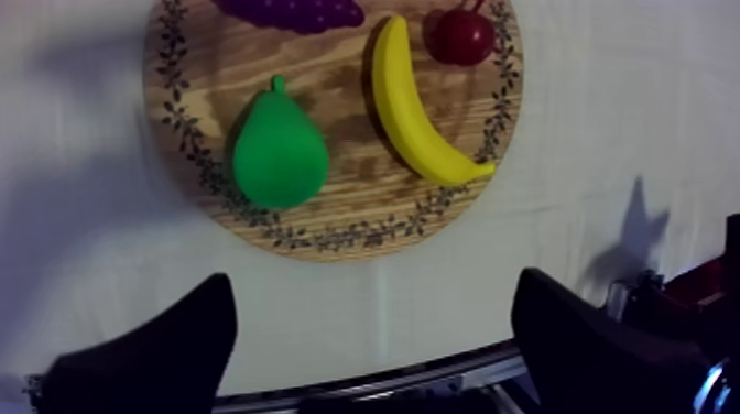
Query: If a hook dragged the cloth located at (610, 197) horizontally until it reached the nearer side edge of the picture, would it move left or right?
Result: right
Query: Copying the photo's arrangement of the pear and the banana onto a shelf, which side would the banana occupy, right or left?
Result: right
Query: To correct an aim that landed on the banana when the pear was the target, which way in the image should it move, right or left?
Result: left
